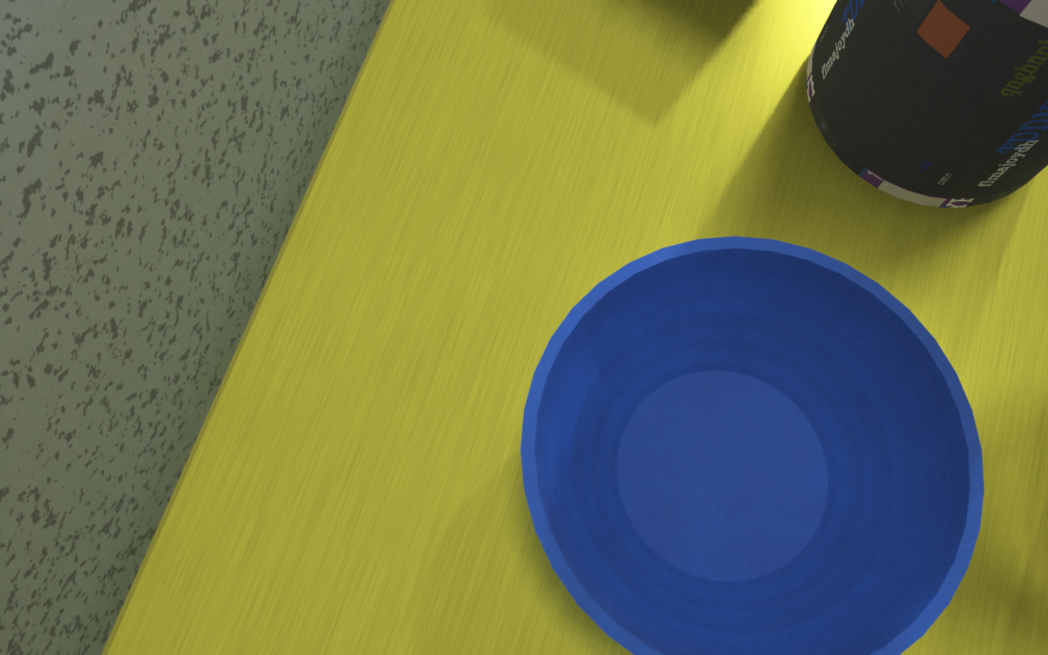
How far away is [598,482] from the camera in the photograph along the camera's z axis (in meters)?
0.230

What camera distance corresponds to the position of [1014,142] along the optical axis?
0.222 m

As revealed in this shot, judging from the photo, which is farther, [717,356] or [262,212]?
[262,212]

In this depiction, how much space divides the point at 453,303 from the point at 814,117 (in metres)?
0.112

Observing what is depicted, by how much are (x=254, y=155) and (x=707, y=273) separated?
55.5 cm

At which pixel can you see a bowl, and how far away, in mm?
(752,457), 236 mm

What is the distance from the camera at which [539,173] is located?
0.865ft

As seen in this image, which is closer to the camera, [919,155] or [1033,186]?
[919,155]

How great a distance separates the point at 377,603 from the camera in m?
0.228

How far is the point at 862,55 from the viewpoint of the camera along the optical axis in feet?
0.753

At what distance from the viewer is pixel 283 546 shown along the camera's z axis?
23.1 cm

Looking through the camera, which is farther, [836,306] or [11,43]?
[11,43]

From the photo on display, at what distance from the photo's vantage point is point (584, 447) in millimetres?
228

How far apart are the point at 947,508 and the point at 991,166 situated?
8.5cm

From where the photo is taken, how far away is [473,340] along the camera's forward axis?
248mm

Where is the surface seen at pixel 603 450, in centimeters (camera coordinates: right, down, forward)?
(2.0, 3.0, 23.3)

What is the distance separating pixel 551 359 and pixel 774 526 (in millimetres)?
71

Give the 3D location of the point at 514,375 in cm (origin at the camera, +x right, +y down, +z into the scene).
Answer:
(-0.2, 1.2, 24.6)
